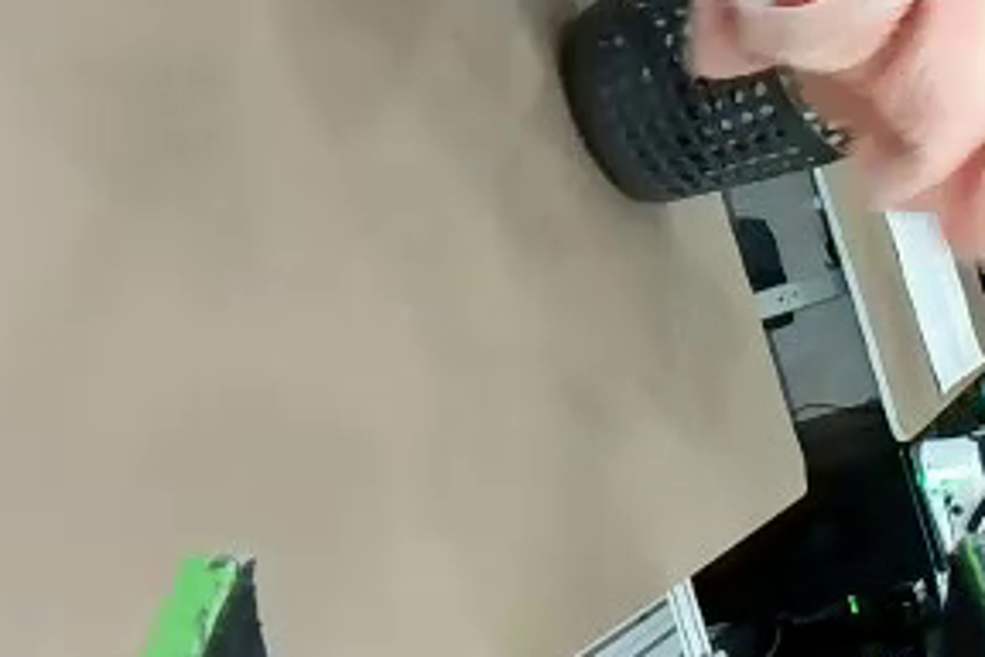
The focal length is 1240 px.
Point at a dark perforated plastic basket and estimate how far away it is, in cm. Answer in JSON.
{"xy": [668, 135], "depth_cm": 103.6}
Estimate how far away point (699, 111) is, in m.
1.014
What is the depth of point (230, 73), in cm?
67.7
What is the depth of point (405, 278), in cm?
77.1
